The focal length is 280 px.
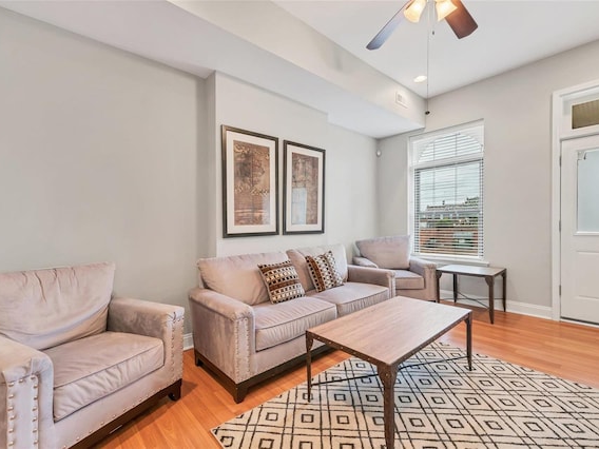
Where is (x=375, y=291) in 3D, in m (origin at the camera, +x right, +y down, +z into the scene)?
(0.81, 0.72, 3.05)

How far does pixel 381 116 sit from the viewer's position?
3970 mm

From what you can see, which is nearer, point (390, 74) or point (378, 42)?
point (378, 42)

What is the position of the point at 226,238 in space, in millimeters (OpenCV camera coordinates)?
(-751, 146, 2835)

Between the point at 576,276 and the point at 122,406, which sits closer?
the point at 122,406

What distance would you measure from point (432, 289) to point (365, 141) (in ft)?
8.75

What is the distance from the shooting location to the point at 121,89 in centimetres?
238

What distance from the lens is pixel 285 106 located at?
3348 millimetres

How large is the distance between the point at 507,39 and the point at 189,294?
412 cm

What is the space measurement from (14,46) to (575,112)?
5.38 m

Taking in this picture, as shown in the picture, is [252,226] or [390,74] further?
[390,74]

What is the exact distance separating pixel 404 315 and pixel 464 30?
2.14m

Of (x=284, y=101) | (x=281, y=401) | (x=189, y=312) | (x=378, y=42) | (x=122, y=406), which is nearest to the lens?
(x=122, y=406)

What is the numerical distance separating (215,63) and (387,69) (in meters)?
2.15

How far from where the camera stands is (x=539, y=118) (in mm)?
3493

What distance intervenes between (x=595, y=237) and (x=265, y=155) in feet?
12.3

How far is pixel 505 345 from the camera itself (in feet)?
9.12

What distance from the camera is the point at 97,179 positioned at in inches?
89.3

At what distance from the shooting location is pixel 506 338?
9.57ft

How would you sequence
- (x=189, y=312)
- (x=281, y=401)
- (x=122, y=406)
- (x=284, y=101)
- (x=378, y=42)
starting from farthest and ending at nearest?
(x=284, y=101) > (x=189, y=312) > (x=378, y=42) > (x=281, y=401) > (x=122, y=406)

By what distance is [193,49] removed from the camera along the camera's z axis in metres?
2.37

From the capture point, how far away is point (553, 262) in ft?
11.2

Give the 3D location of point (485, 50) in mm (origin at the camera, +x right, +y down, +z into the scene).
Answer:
(2080, -1957, 3216)
